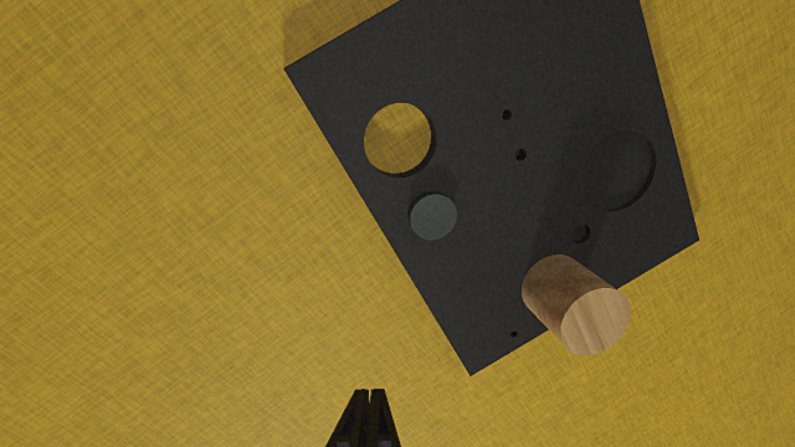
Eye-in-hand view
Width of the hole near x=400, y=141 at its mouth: 1.3 inches
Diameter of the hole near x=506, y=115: 0.2 inches
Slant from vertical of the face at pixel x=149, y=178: 90°
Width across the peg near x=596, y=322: 1.4 inches
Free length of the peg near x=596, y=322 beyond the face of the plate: 1.5 inches
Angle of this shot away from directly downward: 23°
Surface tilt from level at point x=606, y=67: 0°
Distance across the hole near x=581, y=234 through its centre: 0.4 inches
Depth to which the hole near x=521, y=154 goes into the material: 0.3 inches
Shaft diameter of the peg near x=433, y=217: 0.9 inches
